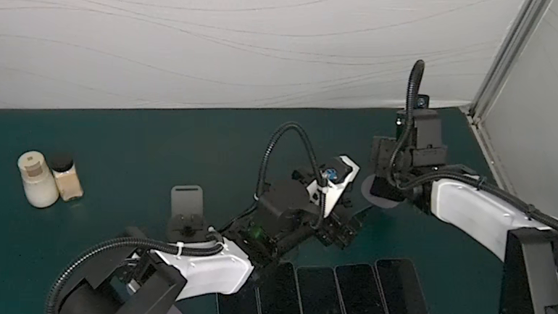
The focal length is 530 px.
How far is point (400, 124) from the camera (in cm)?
79.0
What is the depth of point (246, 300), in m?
0.928
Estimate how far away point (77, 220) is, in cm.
107.6
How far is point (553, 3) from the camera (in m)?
1.028
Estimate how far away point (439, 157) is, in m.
0.778
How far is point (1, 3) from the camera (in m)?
1.047
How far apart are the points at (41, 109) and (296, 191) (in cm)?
76.2
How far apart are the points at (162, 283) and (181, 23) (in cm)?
69.9
